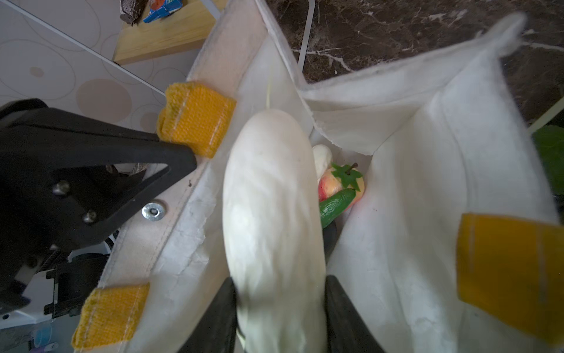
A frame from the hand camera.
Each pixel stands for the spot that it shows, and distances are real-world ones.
Q1. How distant is point x=363, y=43 from point x=163, y=238?
A1. 15.1 inches

Q2. What depth would a depth sensor at the camera report for point x=124, y=49?
A2. 13.3 inches

Q3. Find the real distance, not the image one, between point x=343, y=57 and point x=335, y=243.
A3. 11.3 inches

Q4. Which one is more distant from the lens: point x=65, y=44 or point x=363, y=43?
A4. point x=65, y=44

Q5. Distance of point x=163, y=238 from the lens?
A5. 5.8 inches

Q6. Is point x=335, y=243 in front of point x=343, y=57, as seen from the camera?
A6. yes

